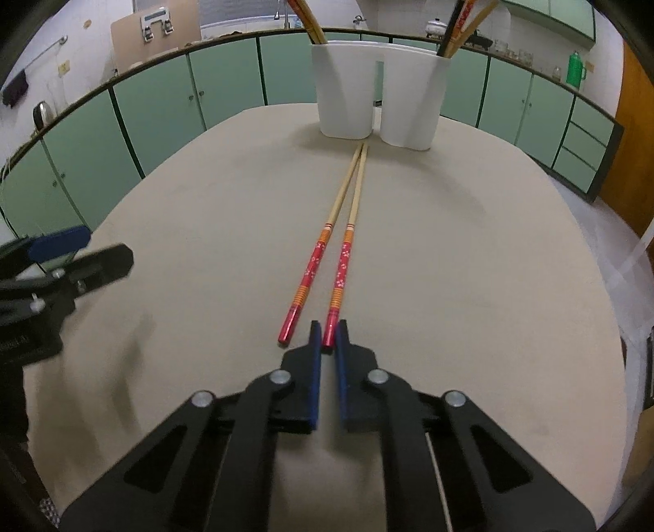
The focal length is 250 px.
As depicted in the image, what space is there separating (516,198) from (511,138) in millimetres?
1998

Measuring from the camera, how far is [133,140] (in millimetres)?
885

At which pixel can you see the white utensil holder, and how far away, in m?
(411, 95), 0.207 m

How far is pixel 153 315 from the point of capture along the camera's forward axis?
137 mm

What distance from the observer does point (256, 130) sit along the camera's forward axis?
317 mm

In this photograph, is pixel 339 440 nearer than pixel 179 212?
Yes

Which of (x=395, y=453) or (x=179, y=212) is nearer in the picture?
(x=395, y=453)

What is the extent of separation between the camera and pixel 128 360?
4.53 inches

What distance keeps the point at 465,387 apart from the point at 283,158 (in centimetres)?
25.9

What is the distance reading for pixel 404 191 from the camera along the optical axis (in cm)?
20.5

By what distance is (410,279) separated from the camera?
0.148 metres

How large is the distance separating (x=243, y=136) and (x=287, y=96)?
144.1cm

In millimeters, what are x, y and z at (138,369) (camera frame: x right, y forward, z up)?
(-117, 112, -62)

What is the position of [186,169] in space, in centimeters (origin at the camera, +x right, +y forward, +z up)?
(-17.8, 26.2, 12.4)

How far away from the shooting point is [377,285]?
0.482 ft

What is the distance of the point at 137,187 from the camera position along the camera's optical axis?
0.837 ft

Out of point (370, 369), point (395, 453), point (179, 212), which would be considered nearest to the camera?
point (395, 453)
